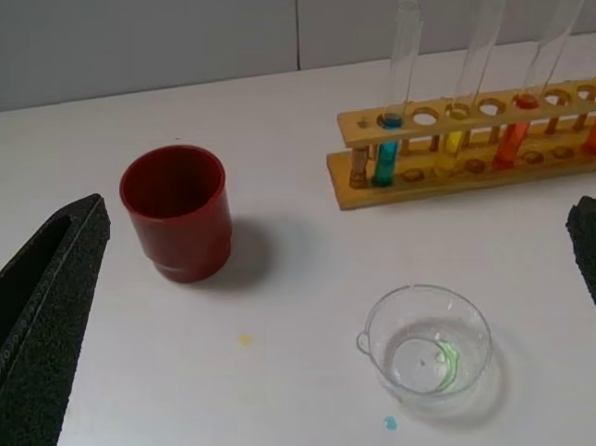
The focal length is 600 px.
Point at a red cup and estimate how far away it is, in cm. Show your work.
Pixel: (175, 178)
Edge pixels: (168, 147), (185, 281)
Span in pixels = √((185 − 168)² + (281 − 147)²) = 135 px
True span ≈ 11.1 cm
Distance = focal length × true span / span in pixels = 600 × 11.1 / 135 = 49.3 cm
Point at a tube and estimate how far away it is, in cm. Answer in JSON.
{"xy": [384, 174], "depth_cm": 53.7}
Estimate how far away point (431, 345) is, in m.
0.46
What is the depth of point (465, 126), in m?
0.49
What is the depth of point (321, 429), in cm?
42.1
